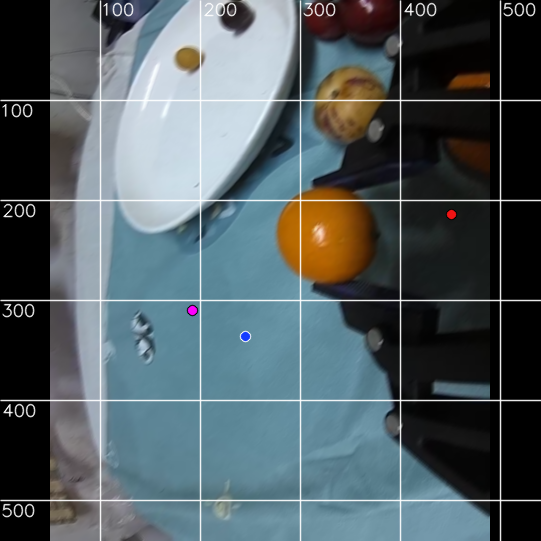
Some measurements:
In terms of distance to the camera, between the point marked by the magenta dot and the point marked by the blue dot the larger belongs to the point marked by the magenta dot.
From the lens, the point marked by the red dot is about 11.1 cm away.
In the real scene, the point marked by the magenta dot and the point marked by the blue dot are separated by 5.7 cm, point to point.
